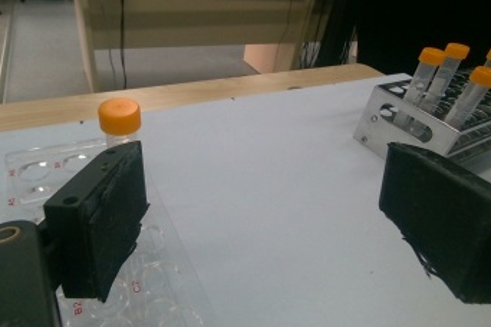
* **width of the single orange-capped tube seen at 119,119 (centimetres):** 2.0
